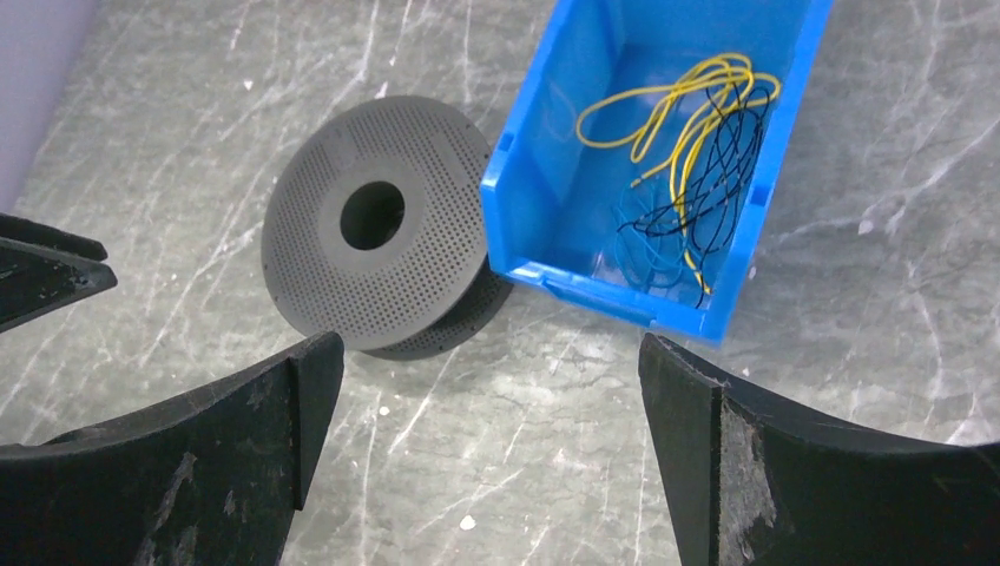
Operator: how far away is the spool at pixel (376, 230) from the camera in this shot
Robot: About 0.410m from the camera.
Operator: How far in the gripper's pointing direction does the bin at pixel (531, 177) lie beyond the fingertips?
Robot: Estimated 0.183m.
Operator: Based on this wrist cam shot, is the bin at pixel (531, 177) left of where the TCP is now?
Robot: Nope
